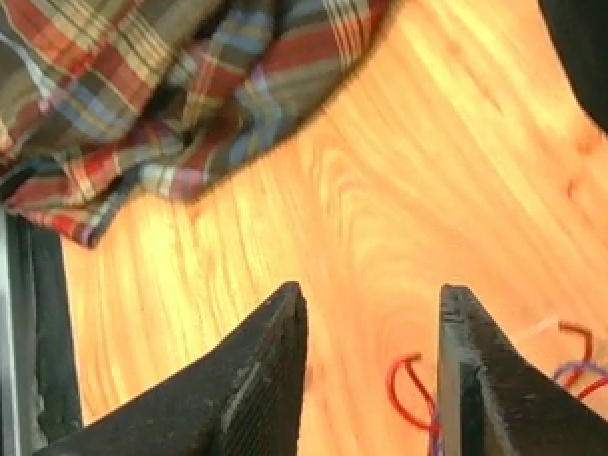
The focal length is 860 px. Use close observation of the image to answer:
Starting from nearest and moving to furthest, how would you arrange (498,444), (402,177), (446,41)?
(498,444)
(402,177)
(446,41)

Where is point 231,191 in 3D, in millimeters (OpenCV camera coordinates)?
(-37, -20, 468)

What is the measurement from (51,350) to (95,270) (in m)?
0.05

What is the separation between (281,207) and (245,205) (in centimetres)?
2.4

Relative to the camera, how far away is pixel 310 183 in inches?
17.32

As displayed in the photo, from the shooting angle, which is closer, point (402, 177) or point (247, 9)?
point (402, 177)

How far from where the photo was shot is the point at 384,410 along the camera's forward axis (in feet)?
1.15

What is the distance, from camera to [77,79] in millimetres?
475

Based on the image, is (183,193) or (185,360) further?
(183,193)

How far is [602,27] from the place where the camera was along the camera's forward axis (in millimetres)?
194

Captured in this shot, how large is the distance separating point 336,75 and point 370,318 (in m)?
0.14

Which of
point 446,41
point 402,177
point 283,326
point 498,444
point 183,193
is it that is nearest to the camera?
point 498,444

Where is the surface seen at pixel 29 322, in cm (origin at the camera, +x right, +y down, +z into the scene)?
(-15.2, 5.2, 50.9)

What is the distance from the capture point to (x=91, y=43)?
0.47 metres

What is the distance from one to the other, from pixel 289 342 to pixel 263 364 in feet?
0.06

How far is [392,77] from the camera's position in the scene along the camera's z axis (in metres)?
0.45

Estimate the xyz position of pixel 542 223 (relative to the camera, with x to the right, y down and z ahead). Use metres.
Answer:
(0.100, -0.002, 0.352)

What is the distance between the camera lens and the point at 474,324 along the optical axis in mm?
119

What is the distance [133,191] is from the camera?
1.667ft

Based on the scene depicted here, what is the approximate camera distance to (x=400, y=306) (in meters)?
0.37

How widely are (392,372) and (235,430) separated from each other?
273 mm

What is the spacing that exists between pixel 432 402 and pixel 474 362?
237 millimetres

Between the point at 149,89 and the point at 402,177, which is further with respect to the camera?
the point at 149,89
